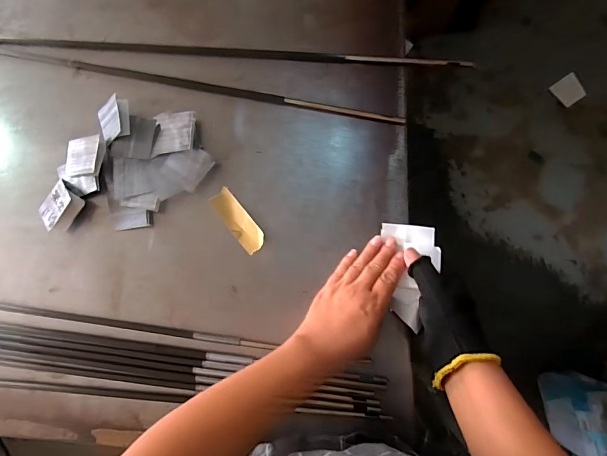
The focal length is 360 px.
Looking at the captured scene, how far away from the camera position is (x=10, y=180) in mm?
470

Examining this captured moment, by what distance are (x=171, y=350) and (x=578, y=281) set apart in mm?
1397

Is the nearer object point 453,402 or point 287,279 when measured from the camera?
point 453,402

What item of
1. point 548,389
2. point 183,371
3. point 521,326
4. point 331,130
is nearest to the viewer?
point 183,371

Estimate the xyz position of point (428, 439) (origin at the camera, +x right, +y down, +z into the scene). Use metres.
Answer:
(0.150, 0.255, 0.441)

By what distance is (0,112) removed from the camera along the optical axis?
1.589 feet

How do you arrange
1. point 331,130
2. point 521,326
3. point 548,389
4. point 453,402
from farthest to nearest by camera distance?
point 521,326 > point 548,389 > point 331,130 > point 453,402

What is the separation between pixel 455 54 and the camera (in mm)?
1463

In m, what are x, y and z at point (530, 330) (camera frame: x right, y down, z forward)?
(0.781, 0.353, 1.291)

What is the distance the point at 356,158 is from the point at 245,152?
14.5 centimetres

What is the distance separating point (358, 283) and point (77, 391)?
0.392 m

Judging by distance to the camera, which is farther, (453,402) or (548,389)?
(548,389)

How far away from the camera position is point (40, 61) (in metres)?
0.485

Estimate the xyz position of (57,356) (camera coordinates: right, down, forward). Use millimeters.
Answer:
(-322, 168, 444)

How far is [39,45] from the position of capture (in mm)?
489

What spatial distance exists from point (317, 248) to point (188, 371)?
8.57 inches

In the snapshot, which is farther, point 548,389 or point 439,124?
point 439,124

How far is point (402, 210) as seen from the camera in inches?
17.59

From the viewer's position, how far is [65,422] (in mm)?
438

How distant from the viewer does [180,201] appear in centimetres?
44.9

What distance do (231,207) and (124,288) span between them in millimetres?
175

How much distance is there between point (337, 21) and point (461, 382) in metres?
0.456

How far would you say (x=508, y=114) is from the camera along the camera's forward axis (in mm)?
1399
